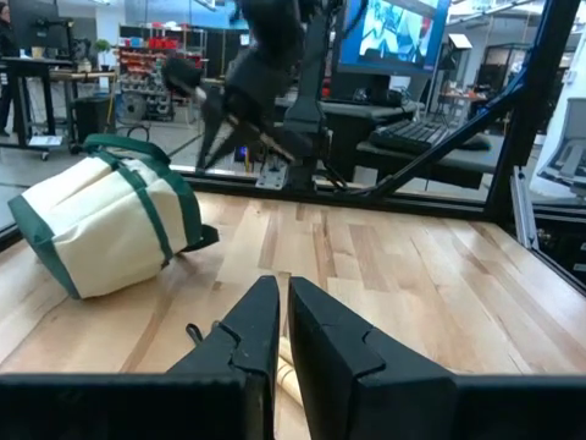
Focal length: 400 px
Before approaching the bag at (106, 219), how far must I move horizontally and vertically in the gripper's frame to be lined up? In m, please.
0.145 meters to the left, 0.068 meters down.
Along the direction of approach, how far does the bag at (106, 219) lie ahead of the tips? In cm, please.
25.7 centimeters.
